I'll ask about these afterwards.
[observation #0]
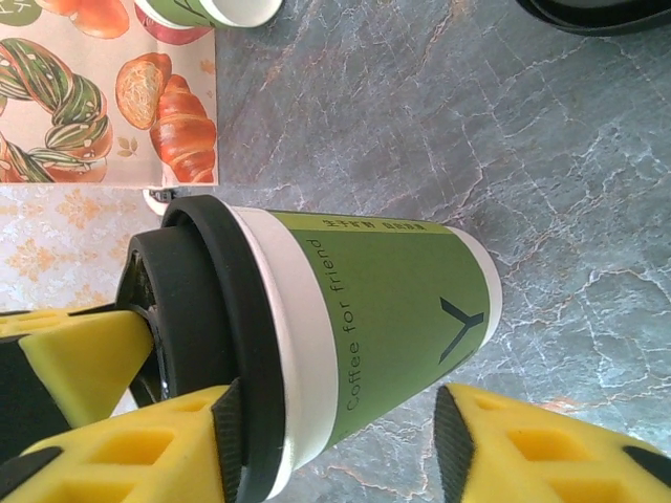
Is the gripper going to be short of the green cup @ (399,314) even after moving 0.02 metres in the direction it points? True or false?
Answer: True.
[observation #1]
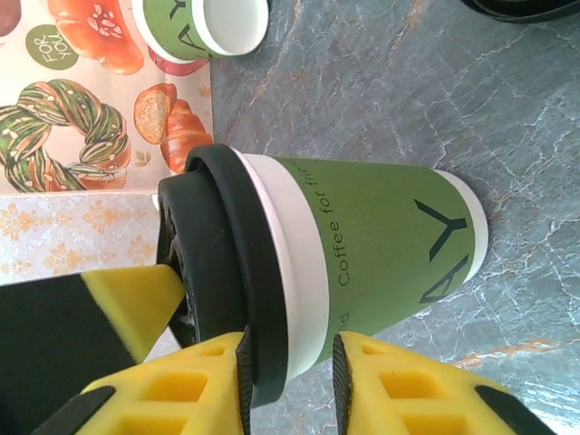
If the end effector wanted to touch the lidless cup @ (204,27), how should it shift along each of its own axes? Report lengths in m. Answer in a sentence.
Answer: I'd say 0.068 metres left, 0.083 metres up and 0.233 metres forward.
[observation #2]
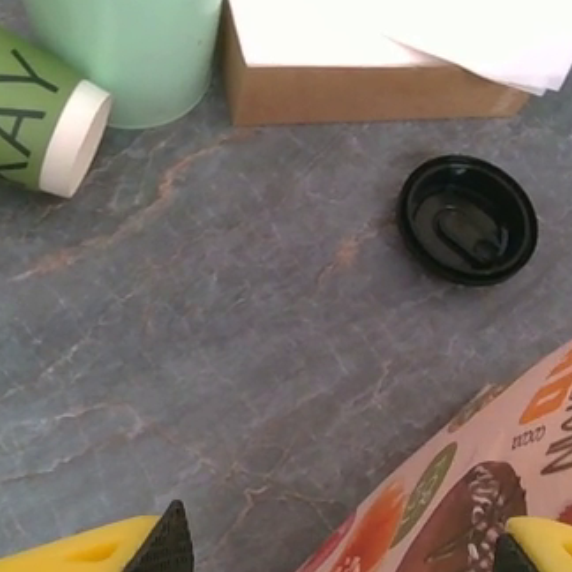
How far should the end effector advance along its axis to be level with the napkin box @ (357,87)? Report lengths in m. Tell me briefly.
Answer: Close to 0.370 metres.
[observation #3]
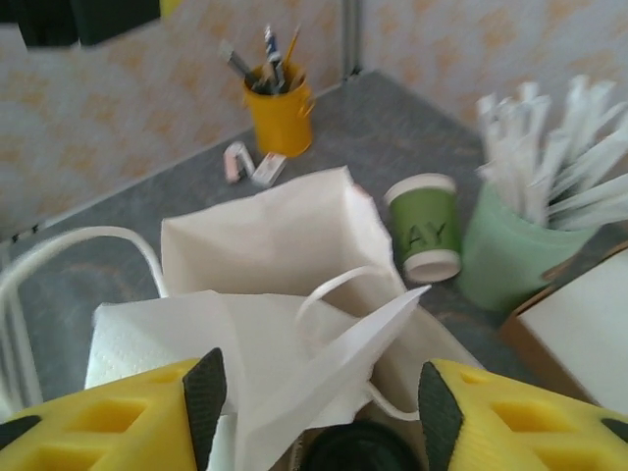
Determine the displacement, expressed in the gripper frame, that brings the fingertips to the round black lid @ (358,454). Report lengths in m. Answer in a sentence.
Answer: The fingertips need to go 0.028 metres right, 0.184 metres down and 0.103 metres forward.
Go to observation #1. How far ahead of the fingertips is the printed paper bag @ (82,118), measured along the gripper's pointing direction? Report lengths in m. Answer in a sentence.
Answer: That'd be 0.267 metres.
